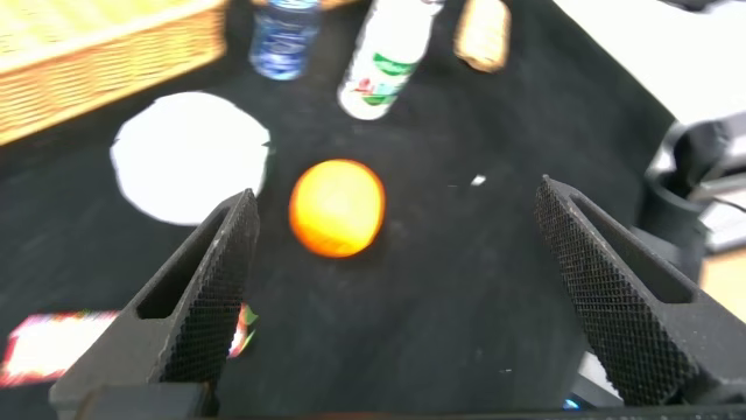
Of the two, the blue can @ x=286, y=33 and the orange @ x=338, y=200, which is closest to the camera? the orange
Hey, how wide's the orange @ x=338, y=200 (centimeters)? 7.2 centimetres
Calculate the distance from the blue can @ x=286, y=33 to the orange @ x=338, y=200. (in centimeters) 17.0 centimetres
